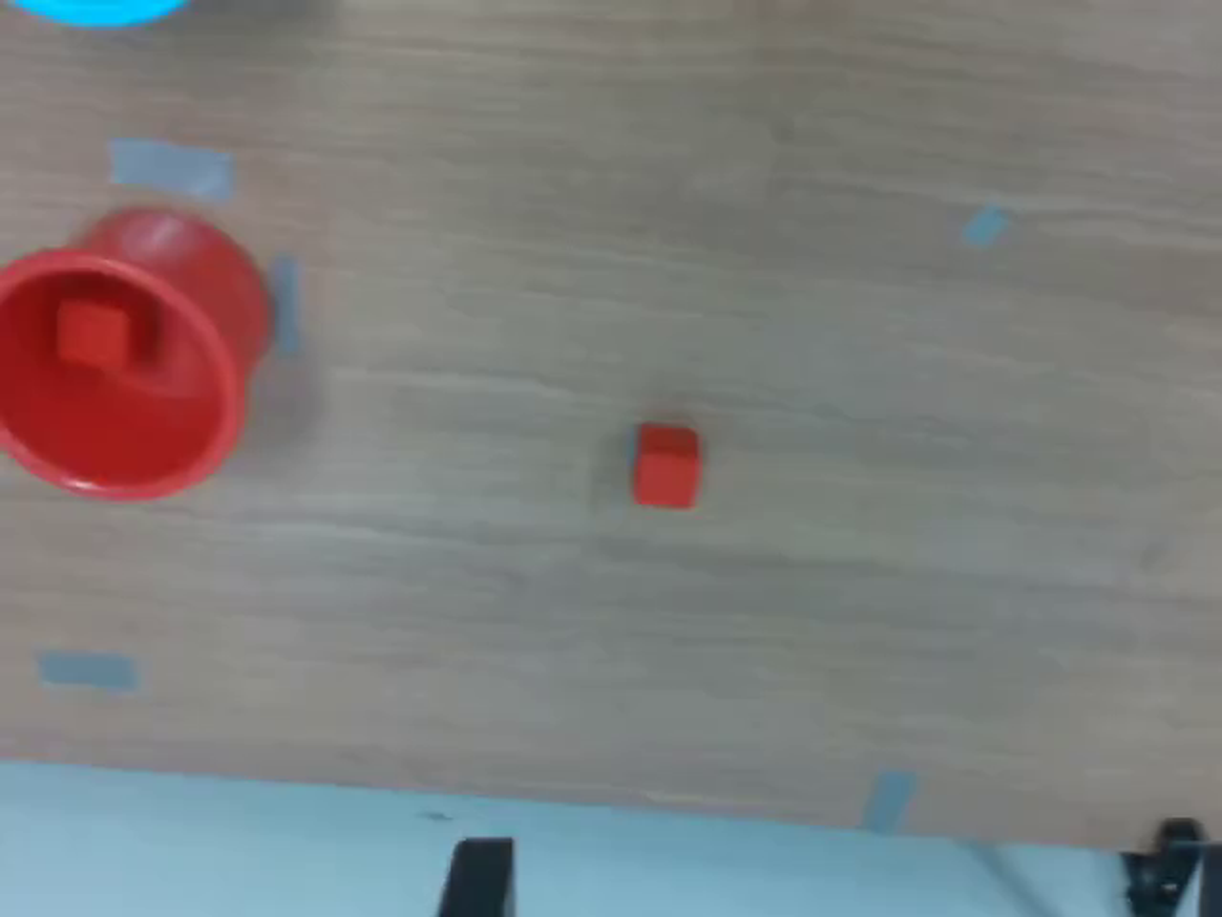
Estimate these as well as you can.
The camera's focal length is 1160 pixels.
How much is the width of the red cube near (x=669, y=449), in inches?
About 1.0 inches
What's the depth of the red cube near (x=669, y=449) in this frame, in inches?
About 18.8 inches
